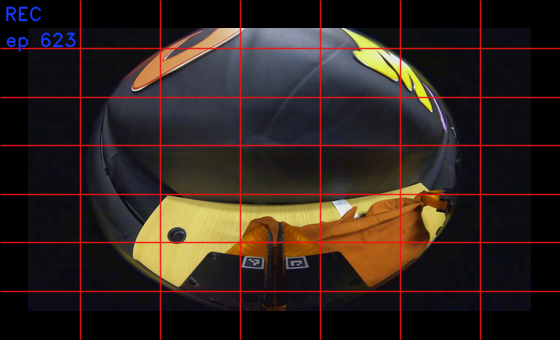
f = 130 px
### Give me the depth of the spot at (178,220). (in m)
roughly 0.25 meters

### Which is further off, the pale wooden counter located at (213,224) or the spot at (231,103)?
the pale wooden counter located at (213,224)

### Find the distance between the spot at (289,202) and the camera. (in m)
roughly 0.29 meters

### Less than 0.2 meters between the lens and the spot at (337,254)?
yes

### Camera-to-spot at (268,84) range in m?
roughly 0.12 meters

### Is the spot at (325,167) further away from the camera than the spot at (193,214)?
no

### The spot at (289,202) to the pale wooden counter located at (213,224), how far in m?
roughly 0.20 meters

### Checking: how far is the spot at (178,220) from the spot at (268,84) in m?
roughly 0.41 meters

